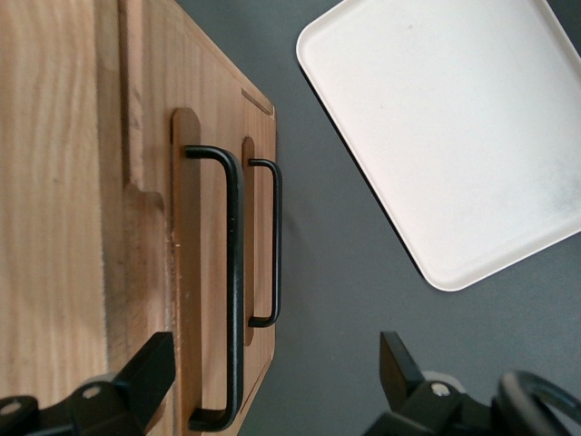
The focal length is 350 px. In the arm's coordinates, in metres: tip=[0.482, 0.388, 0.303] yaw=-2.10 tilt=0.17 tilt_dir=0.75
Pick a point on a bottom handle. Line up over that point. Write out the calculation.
Bottom handle: at (275, 246)
Spot straight below the gripper: (328, 239)
Gap right in the picture ≈ -0.042 m
Gap up in the picture ≈ 0.010 m
Picture right, in the arm's axes = (cos(yaw), sin(yaw)) = (cos(-2.10), sin(-2.10)) = (-0.505, -0.863)
Picture up, in the arm's axes = (-sin(yaw), cos(yaw)) = (0.863, -0.505)
Move = gap right × picture right + gap up × picture up = -0.042 × (-0.505, -0.863) + 0.010 × (0.863, -0.505) = (0.030, 0.031) m
New position = tip + move = (0.482, 0.388) + (0.030, 0.031) = (0.512, 0.419) m
Distance to move = √(0.030² + 0.031²) = 0.043 m
Already lined up (within 0.02 m)? 0.043 ≥ 0.02, so no
